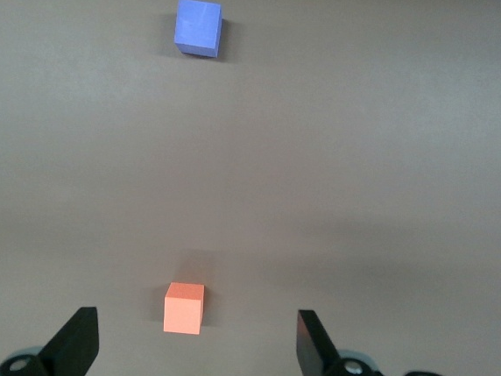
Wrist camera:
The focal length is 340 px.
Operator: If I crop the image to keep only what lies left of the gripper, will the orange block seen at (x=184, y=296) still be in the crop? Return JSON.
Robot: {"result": "yes"}
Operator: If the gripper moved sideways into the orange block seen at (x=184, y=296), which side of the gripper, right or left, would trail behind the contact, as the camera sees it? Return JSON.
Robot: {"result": "right"}
